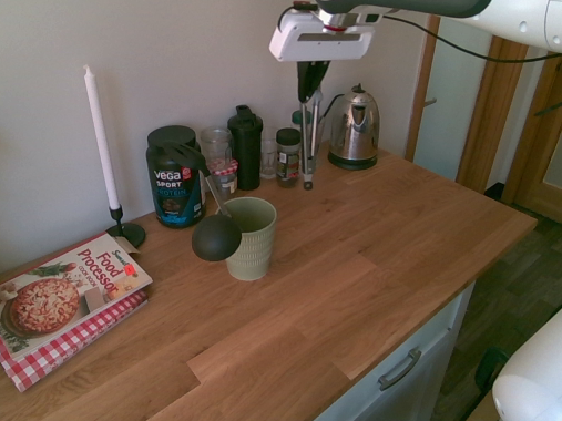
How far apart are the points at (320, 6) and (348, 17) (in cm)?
12.8
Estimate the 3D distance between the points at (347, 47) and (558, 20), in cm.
41.3
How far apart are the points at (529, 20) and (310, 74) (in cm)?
41.9
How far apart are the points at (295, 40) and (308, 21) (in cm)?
3.7
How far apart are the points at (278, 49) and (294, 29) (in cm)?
4.5
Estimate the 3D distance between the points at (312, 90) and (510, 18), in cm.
42.9
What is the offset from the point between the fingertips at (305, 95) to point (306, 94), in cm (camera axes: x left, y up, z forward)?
0.0, -0.1, -1.8
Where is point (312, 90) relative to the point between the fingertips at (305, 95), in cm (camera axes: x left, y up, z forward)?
-1.0, 0.8, -2.0
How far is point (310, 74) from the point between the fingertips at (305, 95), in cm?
6.0
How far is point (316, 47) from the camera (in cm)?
77.4
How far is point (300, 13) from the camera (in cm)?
72.9
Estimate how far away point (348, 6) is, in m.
0.579
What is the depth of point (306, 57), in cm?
78.1
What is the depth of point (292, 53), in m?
0.761
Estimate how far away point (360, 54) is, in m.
0.833
